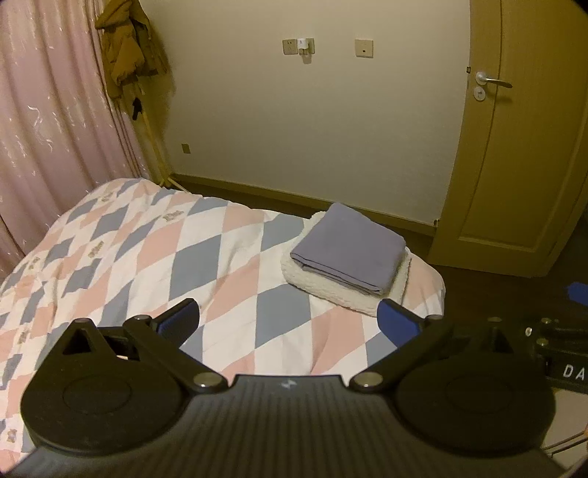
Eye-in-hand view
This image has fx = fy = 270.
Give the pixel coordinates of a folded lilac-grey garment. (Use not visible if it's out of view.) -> (349, 249)
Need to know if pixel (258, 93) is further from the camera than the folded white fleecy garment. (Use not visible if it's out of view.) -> Yes
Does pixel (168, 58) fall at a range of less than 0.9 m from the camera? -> No
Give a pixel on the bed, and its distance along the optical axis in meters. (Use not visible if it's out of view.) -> (154, 243), 0.73 m
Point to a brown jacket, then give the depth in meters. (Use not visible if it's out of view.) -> (126, 43), 1.13 m
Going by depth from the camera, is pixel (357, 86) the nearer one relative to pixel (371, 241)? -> No
